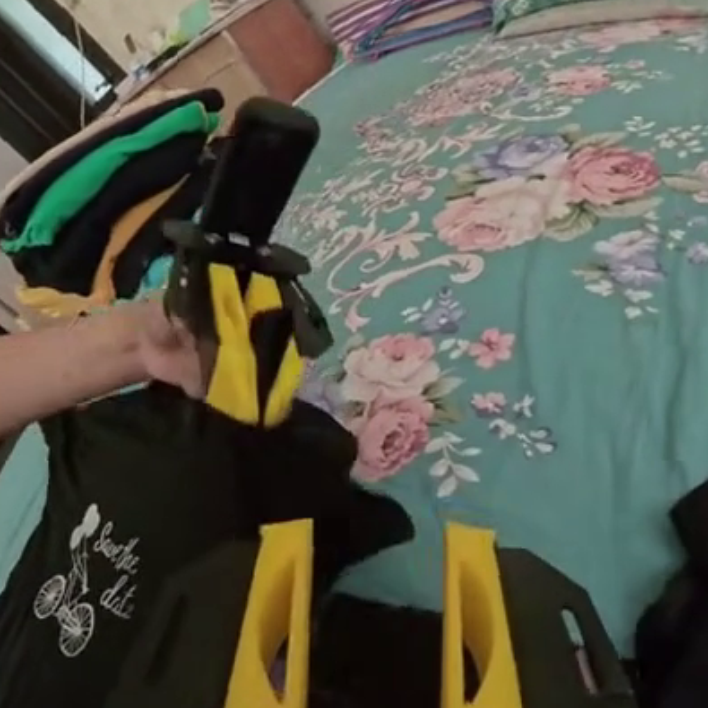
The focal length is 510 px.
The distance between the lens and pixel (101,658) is 48 centimeters.
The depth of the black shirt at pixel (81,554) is 64 centimeters.
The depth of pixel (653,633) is 25 centimeters.
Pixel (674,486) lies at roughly 33 centimeters from the camera.
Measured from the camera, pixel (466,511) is 40 centimeters away.
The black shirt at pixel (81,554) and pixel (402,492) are 52 centimeters apart.
